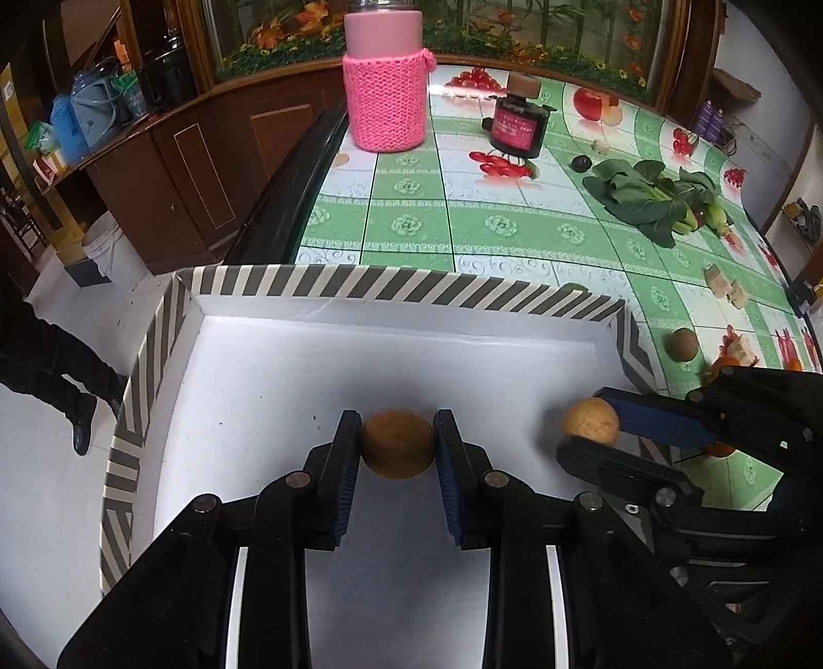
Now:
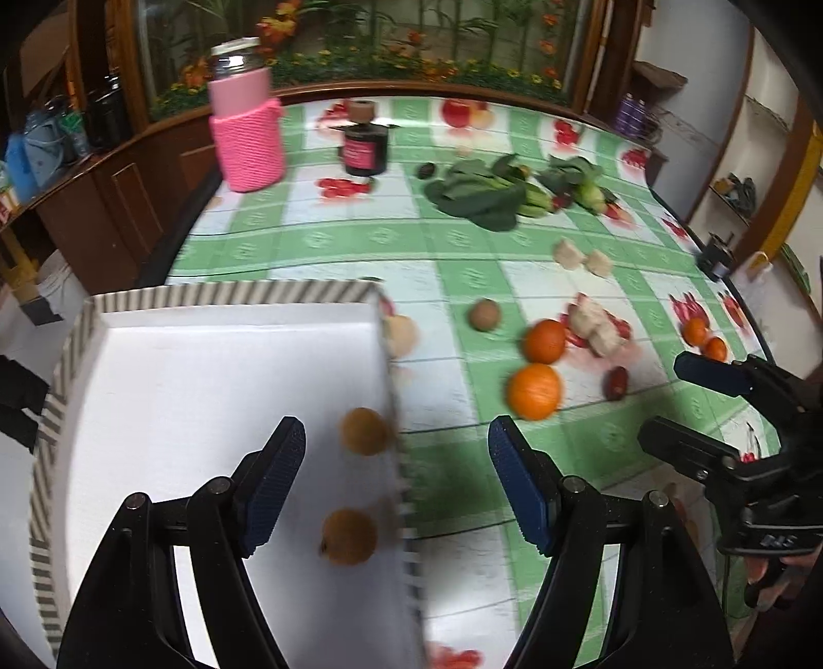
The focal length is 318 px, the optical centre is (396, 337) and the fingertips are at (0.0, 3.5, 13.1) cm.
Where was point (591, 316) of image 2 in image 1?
[747, 353]
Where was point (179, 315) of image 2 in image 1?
[345, 310]
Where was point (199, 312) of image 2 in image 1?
[383, 309]
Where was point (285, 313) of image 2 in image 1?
[515, 325]
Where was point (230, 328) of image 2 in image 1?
[426, 334]
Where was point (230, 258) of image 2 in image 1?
[388, 231]
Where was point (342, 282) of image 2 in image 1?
[595, 296]
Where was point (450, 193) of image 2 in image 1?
[617, 195]
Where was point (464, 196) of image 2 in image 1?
[630, 201]
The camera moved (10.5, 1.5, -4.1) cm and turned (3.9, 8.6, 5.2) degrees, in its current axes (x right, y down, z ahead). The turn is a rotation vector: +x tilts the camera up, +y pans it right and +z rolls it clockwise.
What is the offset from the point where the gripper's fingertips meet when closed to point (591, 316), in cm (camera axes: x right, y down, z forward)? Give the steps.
In image 1: (747, 353)
Lens distortion: too large to triangulate
Depth ≈ 20.8 cm
Right of the camera ≈ 14.8 cm
Down from the camera ≈ -1.6 cm
From the fingertips = (right, down, depth) - fingertips = (14.8, -1.6, 20.8) - (0.0, 3.5, 13.1) = (14.8, -5.1, 7.7) cm
Between the fingers? no
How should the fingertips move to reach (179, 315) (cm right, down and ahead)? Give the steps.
In image 1: (345, 310)
Lens distortion: too large to triangulate
Depth ≈ 18.3 cm
Right of the camera ≈ -15.0 cm
Down from the camera ≈ -1.5 cm
From the fingertips = (right, down, depth) - fingertips = (-15.0, -1.5, 18.3) - (0.0, 3.5, 13.1) = (-15.0, -5.0, 5.2) cm
Between the fingers? no
